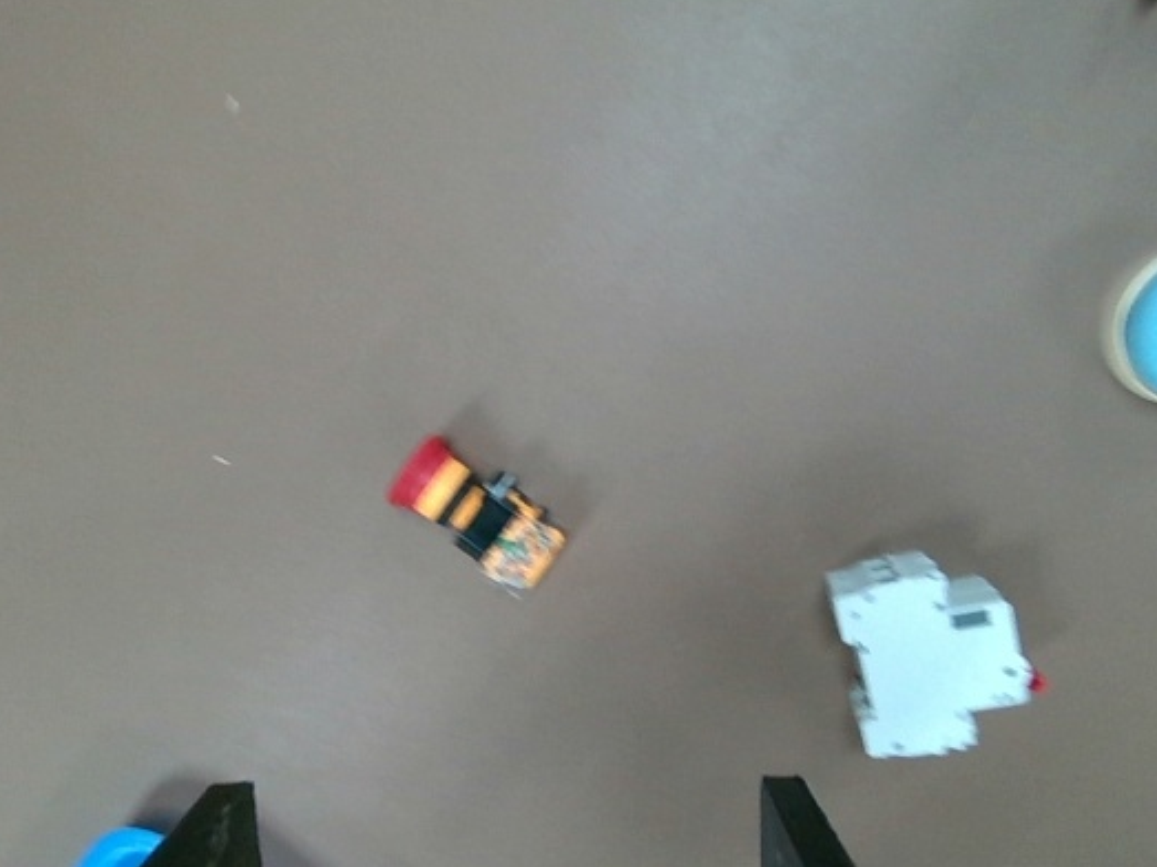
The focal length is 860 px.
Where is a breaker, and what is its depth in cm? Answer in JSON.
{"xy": [930, 655], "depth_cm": 34.8}
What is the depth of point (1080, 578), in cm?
36.6
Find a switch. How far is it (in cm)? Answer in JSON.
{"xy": [483, 516], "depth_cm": 37.9}
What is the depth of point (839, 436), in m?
0.372
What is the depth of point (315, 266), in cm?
39.8
